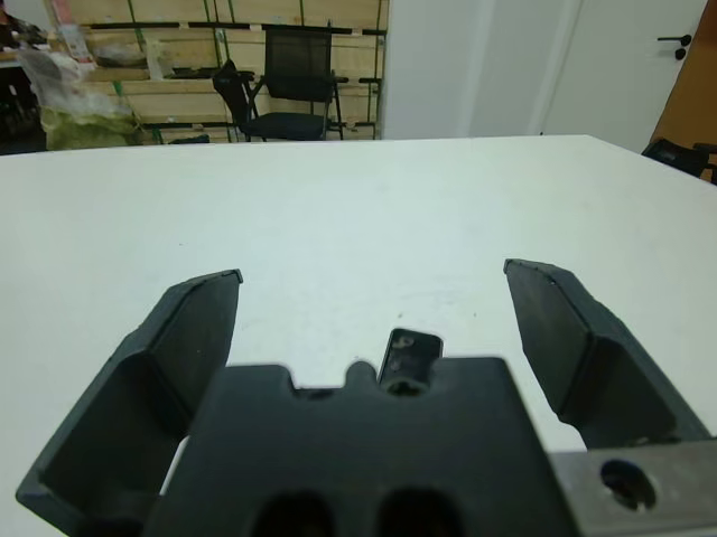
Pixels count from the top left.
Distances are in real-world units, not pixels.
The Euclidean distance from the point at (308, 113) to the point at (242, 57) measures 51.5 cm.
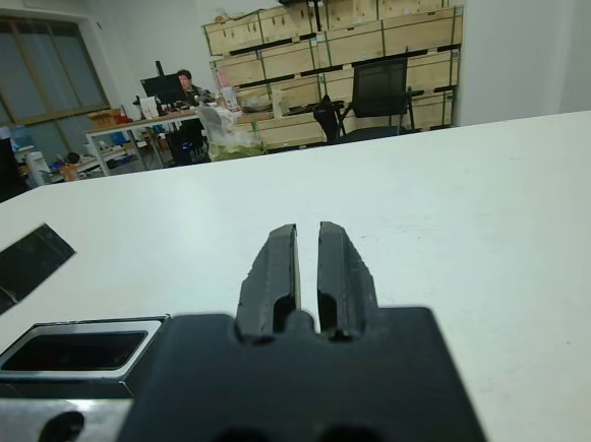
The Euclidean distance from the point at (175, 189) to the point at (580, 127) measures 67.0 cm.
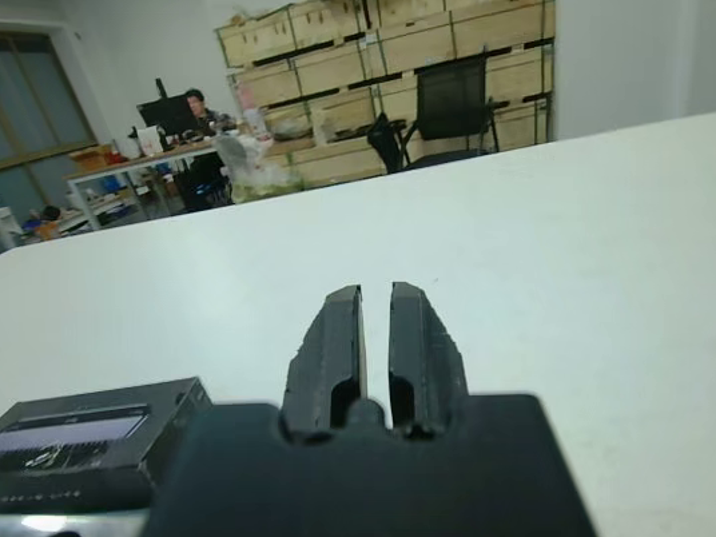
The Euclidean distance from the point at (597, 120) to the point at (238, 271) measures 242.7 cm.
